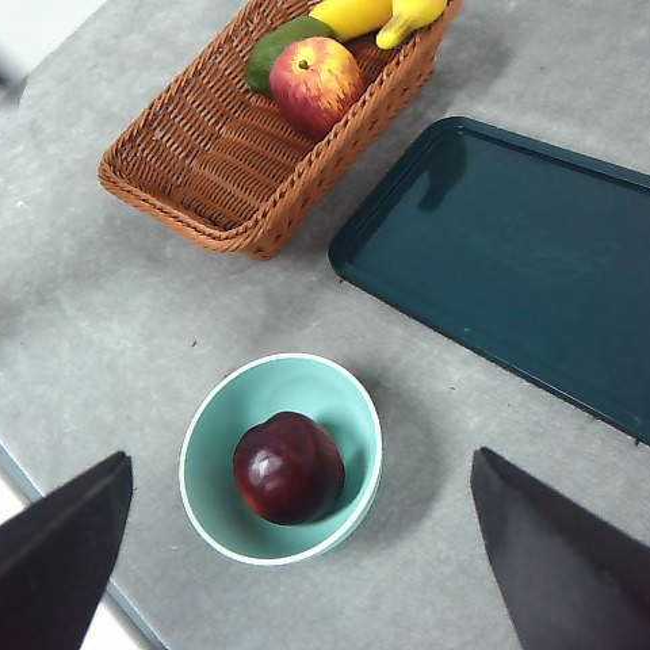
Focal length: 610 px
Q1. To slide the dark green tray at (549, 278) away from the centre of the photo, which side of it should you push on, right or left?
A1. Left.

Q2. Scanning this photo from bottom to top, which do you reach first, the glossy maroon plum or the green fruit at (280, 45)?
A2. The glossy maroon plum.

